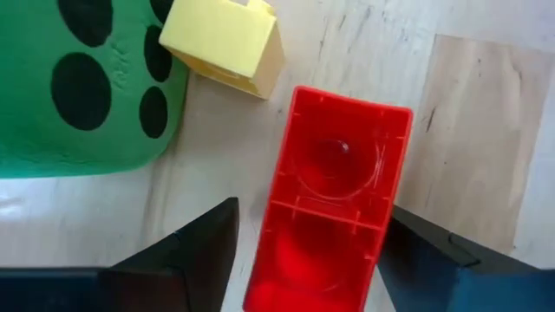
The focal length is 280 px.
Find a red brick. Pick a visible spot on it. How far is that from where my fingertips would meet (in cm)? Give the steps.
Where the fingertips would meet: pixel (306, 207), depth ≈ 11.0 cm
Red brick: pixel (334, 208), depth ≈ 8.4 cm
Ahead = object depth - fingertip depth = 8.4 - 11.0 = -2.6 cm
Right of the fingertips ≈ 0.6 cm
Down from the fingertips ≈ -0.4 cm
Distance = √(ahead² + right² + down²) = √((-2.6)² + 0.6² + (-0.4)²) = 2.7 cm
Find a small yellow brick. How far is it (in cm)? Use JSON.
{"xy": [227, 42], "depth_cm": 8.0}
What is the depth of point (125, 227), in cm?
11.8
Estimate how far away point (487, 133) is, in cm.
10.3
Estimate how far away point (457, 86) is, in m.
0.10
